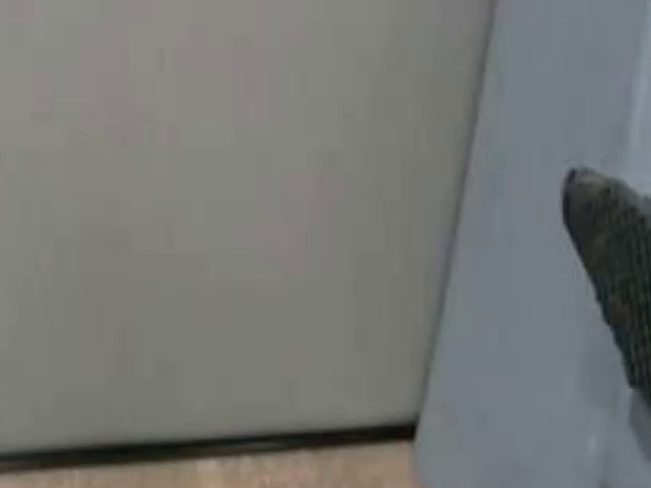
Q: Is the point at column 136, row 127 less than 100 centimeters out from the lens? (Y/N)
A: Y
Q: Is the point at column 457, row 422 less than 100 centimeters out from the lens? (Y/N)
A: Y
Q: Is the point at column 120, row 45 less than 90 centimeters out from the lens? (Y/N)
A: Y
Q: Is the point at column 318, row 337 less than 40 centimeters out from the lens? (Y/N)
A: N
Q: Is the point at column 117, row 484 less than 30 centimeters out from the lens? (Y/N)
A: N
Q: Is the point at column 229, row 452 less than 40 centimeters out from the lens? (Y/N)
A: N
